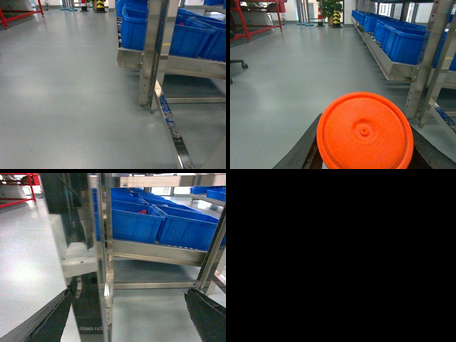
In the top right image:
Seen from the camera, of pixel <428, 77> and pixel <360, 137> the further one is pixel <428, 77>.
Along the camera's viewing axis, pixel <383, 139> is 6.4 centimetres out.
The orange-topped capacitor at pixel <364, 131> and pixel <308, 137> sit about 2.7 centimetres from each other.
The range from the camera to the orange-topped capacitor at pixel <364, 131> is 6.6 centimetres.
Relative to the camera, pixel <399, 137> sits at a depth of 6.5 centimetres.
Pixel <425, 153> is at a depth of 6.2 centimetres.
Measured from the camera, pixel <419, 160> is 6.3 centimetres away.
